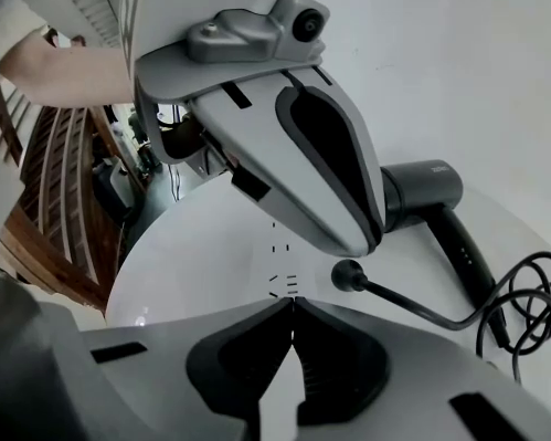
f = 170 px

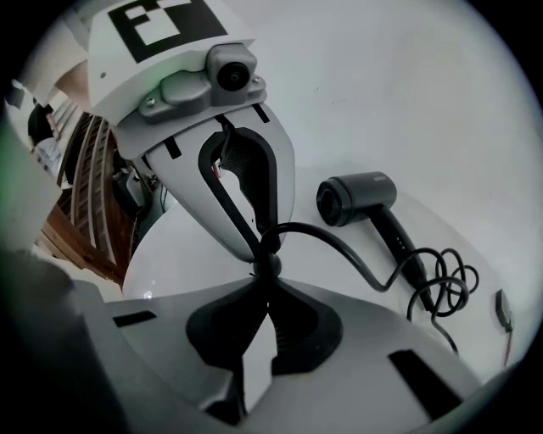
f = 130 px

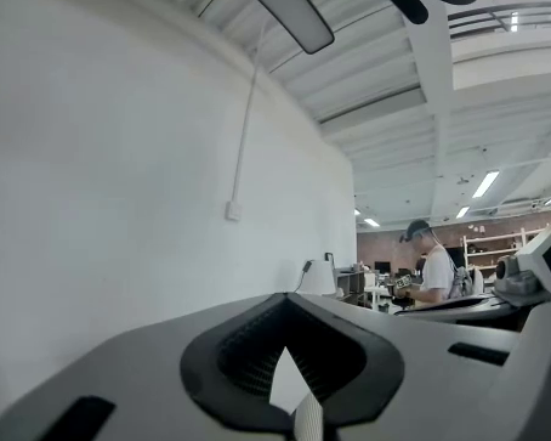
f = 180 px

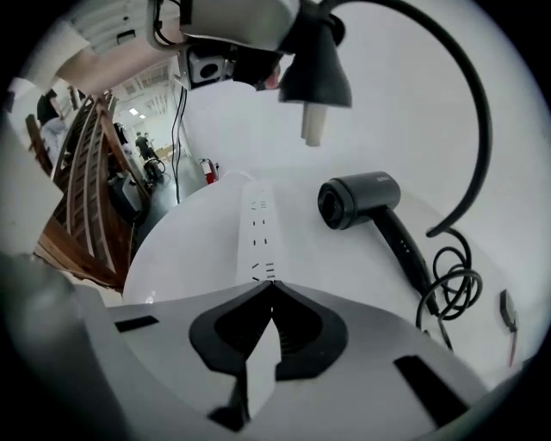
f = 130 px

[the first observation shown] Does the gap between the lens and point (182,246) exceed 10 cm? yes
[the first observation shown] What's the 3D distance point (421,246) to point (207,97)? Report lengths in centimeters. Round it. 23 cm
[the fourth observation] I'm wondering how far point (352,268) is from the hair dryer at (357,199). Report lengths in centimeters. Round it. 9 cm
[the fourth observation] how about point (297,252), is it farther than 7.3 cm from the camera yes
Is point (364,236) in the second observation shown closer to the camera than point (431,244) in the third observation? yes
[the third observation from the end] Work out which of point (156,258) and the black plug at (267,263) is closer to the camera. the black plug at (267,263)
